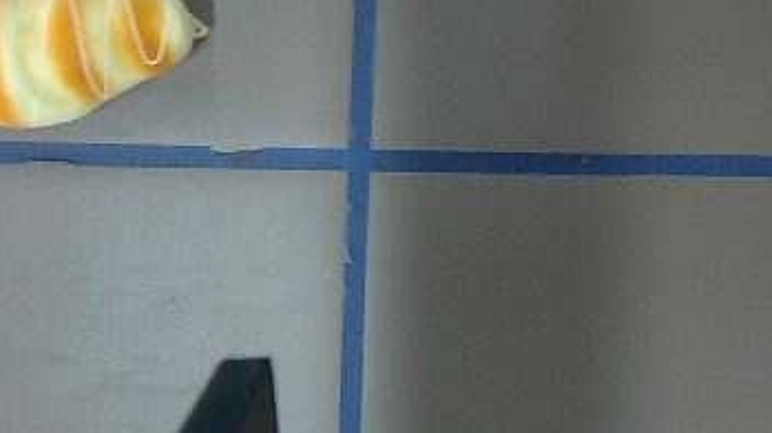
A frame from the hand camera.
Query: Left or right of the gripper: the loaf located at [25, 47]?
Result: left
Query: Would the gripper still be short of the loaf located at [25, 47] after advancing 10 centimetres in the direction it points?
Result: Yes.
